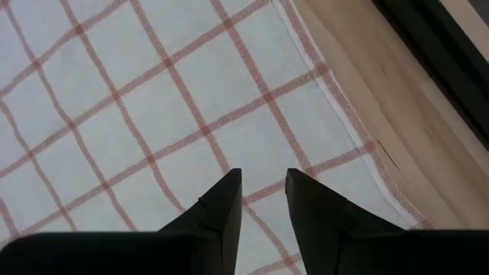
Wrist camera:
1. Tell me the gap between the fingertips and the cloth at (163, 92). Measure in mm.
136 mm.
